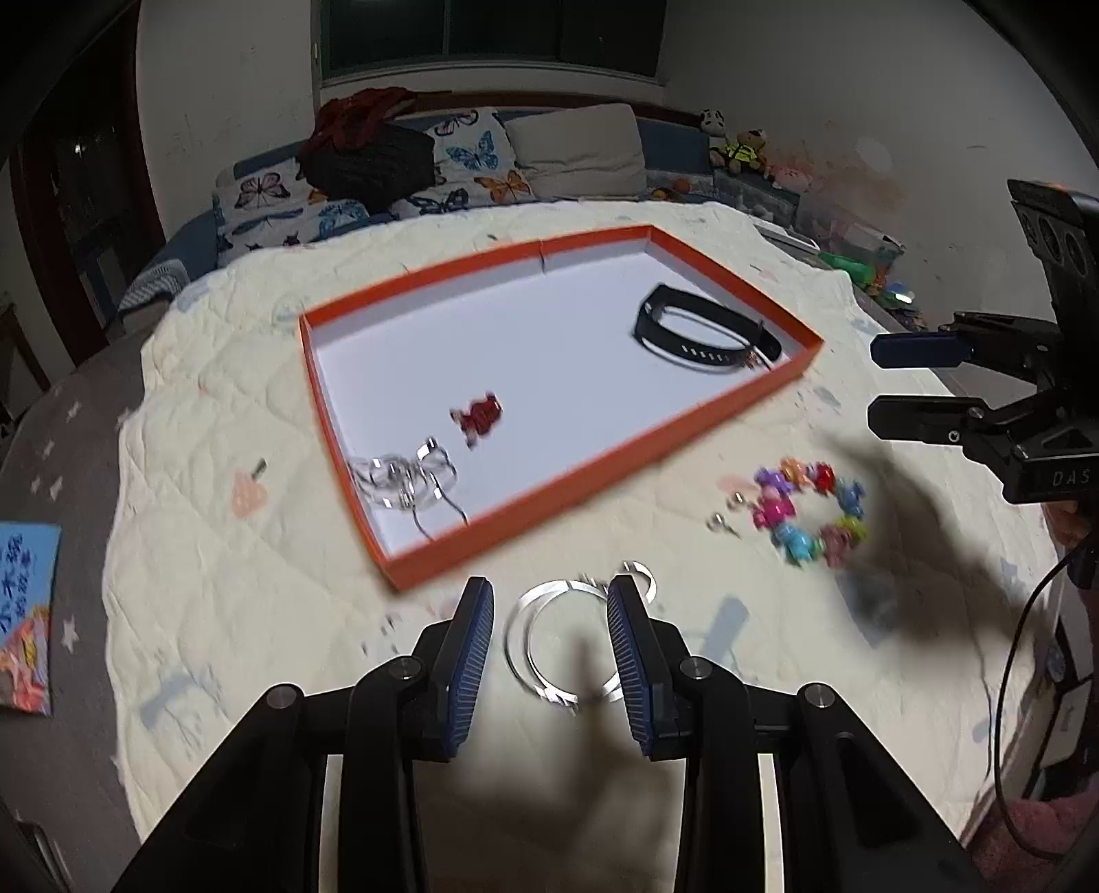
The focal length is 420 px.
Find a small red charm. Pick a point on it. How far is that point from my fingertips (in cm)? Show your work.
Where the fingertips would meet: at (549, 587), depth ≈ 13.1 cm
Small red charm: at (479, 417), depth ≈ 20.6 cm
Forward = object depth - fingertip depth = 20.6 - 13.1 = 7.5 cm
Right of the fingertips ≈ -3.5 cm
Down from the fingertips ≈ -6.4 cm
Total distance = √(forward² + right² + down²) = √(7.5² + (-3.5)² + (-6.4)²) = 10.5 cm
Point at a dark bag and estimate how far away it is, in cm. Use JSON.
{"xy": [375, 165], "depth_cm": 107.2}
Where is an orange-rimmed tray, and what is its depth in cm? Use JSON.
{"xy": [694, 413], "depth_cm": 18.8}
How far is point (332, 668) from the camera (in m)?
0.14
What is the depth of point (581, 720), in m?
0.13
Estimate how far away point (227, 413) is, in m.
0.20
